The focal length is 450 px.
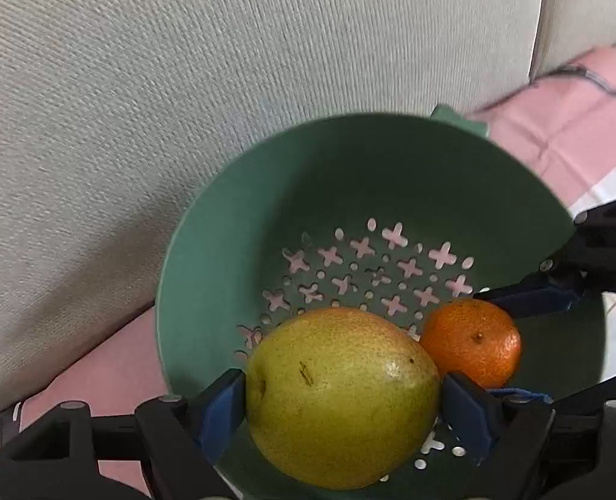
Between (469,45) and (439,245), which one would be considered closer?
(439,245)

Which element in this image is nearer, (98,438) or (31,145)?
(98,438)

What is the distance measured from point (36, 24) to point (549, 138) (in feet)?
1.107

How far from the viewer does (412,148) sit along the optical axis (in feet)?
0.729

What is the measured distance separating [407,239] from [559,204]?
0.322 ft

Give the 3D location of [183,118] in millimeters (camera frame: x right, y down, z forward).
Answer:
(-65, -68, 220)

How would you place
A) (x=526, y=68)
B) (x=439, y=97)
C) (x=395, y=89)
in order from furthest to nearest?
(x=526, y=68), (x=439, y=97), (x=395, y=89)

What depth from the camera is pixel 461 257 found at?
9.65 inches

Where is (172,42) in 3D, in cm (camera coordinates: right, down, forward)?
(-6.7, -10.0, 19.4)

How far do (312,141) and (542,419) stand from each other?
172 millimetres

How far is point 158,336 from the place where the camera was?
0.178 meters

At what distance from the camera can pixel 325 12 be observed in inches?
8.82

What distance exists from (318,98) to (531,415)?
0.218m

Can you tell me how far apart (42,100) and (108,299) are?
0.132 metres

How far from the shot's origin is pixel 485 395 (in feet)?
0.350

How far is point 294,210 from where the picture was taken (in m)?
0.243

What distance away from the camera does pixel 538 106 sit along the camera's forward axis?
0.325m

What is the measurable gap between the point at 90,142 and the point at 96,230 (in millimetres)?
52

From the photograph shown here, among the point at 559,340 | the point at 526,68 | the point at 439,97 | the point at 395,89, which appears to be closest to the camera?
the point at 559,340

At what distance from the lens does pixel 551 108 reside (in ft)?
1.053

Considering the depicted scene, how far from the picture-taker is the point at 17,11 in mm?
147

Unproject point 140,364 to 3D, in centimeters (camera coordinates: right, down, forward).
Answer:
(-10.4, 6.9, 25.6)

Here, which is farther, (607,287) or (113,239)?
(113,239)
